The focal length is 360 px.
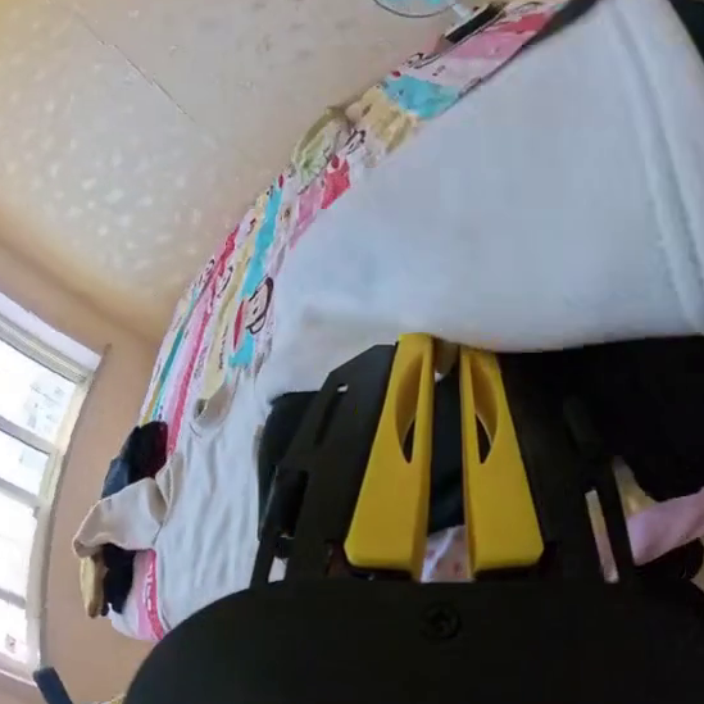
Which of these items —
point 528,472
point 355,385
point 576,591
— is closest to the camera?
point 576,591

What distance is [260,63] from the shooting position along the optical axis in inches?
45.25

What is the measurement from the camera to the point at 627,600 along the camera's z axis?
0.037 metres

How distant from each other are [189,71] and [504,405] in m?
1.712

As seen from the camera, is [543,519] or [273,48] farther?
[273,48]

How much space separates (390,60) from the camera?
3.741ft

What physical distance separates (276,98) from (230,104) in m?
0.196

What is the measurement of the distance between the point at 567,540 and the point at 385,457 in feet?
0.137

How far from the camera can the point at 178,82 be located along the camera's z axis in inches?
46.16

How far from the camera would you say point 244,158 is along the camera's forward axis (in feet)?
4.735

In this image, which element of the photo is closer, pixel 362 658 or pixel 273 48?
pixel 362 658

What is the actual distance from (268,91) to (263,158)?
0.954 ft

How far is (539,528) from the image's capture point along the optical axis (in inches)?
2.25

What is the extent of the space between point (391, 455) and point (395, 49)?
158.0cm

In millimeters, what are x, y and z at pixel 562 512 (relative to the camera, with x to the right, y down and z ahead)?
(39, 32, 58)

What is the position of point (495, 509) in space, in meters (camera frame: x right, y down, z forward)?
(0.027, 0.031, 0.063)

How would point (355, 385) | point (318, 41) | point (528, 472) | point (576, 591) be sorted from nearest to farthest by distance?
point (576, 591) → point (528, 472) → point (355, 385) → point (318, 41)

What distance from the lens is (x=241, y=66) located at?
1.151 meters

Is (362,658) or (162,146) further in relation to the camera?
(162,146)

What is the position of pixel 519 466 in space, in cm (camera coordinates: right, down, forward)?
(3.5, 2.5, 6.9)

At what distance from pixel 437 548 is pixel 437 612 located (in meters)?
0.203

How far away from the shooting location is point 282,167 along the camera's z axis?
4.851 ft

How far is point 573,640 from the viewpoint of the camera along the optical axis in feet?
0.116
